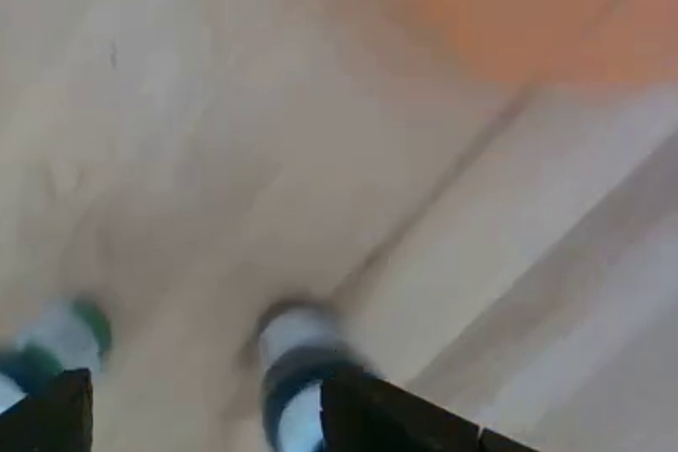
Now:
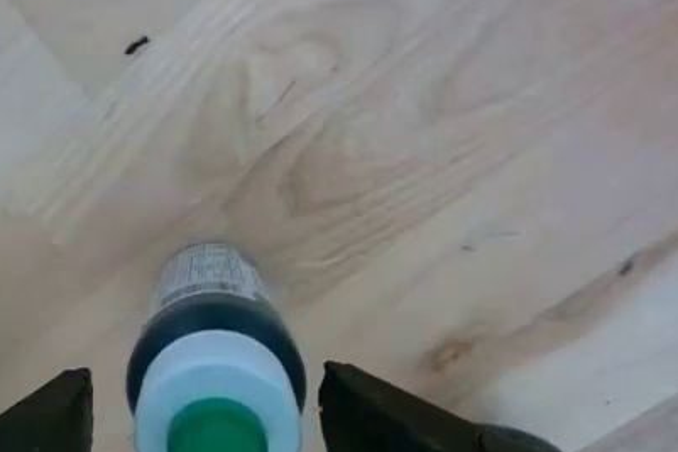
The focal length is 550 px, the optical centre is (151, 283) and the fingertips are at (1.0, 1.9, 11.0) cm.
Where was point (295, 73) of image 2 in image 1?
[82, 166]
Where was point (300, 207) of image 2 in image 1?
[114, 247]
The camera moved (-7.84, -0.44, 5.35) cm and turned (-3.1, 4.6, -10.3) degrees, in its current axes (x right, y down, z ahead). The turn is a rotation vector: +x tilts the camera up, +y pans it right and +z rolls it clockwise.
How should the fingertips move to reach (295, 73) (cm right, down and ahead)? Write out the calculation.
In image 1: (82, 166)
Lens distortion: small
With the camera's turn undone = (82, 166) rotated by (3.1, -4.6, 10.3) degrees = (61, 118)
Disparity in x = 61 - 295 = -234 px
Pixels from centre = 61 - 151 = -90 px
Depth = (focal length * move right - pixels from centre * move ahead) / disparity = (550 * (-7.84) - (-90) * 5.35) / (-234) = (-4312 - (-481.5)) / (-234) = -3830.5 / (-234) = 16.4 cm
Right of the camera = (x - centre x) * depth / focal length = (295 - 151) * 16.4 / 550 = 4.3 cm
Down from the camera = (y - centre y) * depth / focal length = (73 - 283) * 16.4 / 550 = -6.3 cm
Offset = (right, down, depth) - fingertips = (4.3, -6.3, 16.4) - (1.0, 1.9, 11.0) = (3.3, -8.2, 5.4) cm
If I closed now, would that point be between the fingertips? no
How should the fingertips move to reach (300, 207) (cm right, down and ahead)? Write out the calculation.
In image 1: (114, 247)
Lens distortion: small
With the camera's turn undone = (114, 247) rotated by (3.1, -4.6, 10.3) degrees = (79, 207)
Disparity in x = 79 - 300 = -221 px
Pixels from centre = 79 - 151 = -72 px
Depth = (focal length * move right - pixels from centre * move ahead) / disparity = (550 * (-7.84) - (-72) * 5.35) / (-221) = (-4312 - (-385.2)) / (-221) = -3926.8 / (-221) = 17.8 cm
Right of the camera = (x - centre x) * depth / focal length = (300 - 151) * 17.8 / 550 = 4.8 cm
Down from the camera = (y - centre y) * depth / focal length = (207 - 283) * 17.8 / 550 = -2.5 cm
Offset = (right, down, depth) - fingertips = (4.8, -2.5, 17.8) - (1.0, 1.9, 11.0) = (3.8, -4.4, 6.8) cm
If I closed now, would that point be between the fingertips? no
